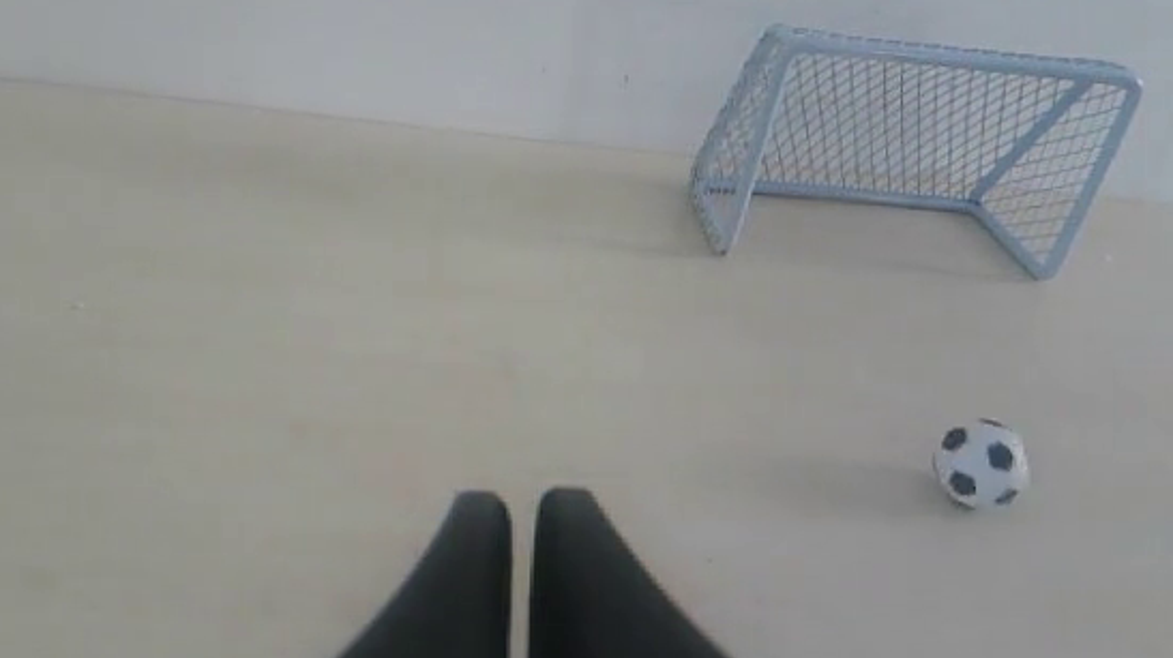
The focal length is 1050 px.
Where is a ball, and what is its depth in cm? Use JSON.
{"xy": [981, 464], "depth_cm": 41.5}
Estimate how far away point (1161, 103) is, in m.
0.708
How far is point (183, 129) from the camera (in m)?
0.645
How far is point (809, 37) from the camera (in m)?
0.556
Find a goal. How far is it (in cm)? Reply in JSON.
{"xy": [914, 136], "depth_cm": 67.5}
